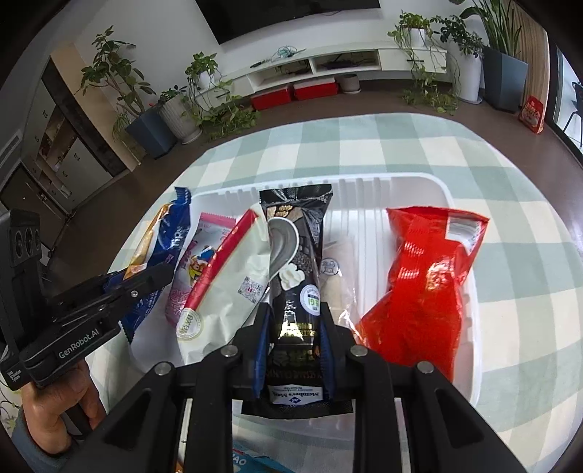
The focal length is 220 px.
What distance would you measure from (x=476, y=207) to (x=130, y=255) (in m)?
0.45

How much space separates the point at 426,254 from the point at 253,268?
0.406ft

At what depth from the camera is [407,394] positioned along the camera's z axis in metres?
0.06

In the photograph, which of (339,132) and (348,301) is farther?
(339,132)

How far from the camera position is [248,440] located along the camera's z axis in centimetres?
11.9

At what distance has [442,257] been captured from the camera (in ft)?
0.32

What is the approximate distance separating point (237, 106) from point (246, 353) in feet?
6.37

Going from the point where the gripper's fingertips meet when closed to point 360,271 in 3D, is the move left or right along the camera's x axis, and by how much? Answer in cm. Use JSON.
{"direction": "right", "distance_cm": 5.2}

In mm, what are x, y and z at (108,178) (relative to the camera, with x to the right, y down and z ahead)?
(-2673, -1071, 2291)

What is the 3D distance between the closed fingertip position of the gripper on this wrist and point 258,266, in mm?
59

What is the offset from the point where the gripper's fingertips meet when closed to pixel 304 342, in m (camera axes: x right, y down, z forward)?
(0.004, 0.006, -0.032)

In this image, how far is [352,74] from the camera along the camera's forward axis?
1288mm

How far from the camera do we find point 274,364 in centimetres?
9.3

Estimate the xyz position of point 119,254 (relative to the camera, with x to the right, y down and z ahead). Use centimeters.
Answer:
(-29.6, 0.4, 29.7)

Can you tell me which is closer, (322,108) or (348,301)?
(348,301)

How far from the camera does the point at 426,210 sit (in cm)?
12.3

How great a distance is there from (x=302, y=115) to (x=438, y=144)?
1448 mm

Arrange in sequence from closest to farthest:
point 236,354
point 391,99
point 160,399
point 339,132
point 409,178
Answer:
point 160,399, point 236,354, point 409,178, point 339,132, point 391,99

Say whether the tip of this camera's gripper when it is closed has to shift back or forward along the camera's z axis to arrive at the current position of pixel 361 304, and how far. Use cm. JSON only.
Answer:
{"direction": "forward", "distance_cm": 2.4}

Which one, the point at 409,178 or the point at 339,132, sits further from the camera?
the point at 339,132

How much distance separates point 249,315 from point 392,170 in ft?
0.67

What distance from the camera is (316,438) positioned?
11.0 centimetres

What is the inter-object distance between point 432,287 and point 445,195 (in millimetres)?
96

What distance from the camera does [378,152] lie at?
231 millimetres

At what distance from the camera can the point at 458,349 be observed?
0.313 feet

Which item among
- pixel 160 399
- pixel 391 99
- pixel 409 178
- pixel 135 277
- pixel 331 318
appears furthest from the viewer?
pixel 391 99

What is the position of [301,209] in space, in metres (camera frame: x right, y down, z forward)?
(0.006, -0.027, 0.139)
